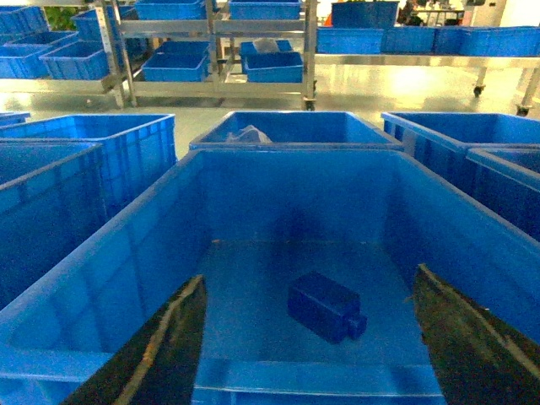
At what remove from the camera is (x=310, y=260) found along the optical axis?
51.9 centimetres

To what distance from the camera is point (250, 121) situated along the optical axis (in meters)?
0.969

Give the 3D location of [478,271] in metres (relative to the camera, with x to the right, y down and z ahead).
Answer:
(0.174, 0.053, 0.290)

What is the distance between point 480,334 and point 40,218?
0.478 m

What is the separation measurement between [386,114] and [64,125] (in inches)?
35.01

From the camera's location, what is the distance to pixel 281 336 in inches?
14.85

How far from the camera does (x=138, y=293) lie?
11.45 inches

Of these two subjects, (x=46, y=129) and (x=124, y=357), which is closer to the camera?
(x=124, y=357)

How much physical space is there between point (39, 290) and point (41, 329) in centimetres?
2.2

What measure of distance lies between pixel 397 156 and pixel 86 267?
0.425 m

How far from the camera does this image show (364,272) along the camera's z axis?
48.4 cm

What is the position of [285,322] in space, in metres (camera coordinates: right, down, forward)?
(0.009, 0.132, 0.396)

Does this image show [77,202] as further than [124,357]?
Yes

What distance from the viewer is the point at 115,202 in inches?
25.30

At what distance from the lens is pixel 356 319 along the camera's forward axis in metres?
0.357

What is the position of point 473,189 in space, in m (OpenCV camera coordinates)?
(0.298, -0.032, 0.511)

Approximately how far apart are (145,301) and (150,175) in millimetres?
560

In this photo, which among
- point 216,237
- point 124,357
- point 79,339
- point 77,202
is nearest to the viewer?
point 124,357

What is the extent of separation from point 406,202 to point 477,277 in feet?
0.583

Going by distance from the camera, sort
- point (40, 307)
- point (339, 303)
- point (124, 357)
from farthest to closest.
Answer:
1. point (339, 303)
2. point (40, 307)
3. point (124, 357)

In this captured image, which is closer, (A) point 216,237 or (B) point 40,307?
(B) point 40,307

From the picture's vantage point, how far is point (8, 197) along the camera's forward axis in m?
0.360

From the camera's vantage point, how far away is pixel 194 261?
476mm
